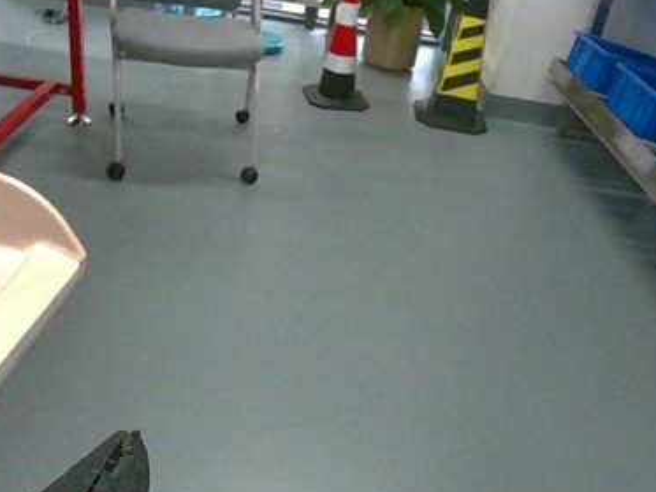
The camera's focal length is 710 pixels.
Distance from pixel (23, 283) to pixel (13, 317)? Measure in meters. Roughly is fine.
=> 0.02 meters
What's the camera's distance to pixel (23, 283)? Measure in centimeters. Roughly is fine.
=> 28 centimeters
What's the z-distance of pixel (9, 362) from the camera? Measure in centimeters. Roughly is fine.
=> 26 centimeters
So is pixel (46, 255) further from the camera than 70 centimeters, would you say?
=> Nope
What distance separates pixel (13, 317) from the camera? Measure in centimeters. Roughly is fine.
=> 26 centimeters
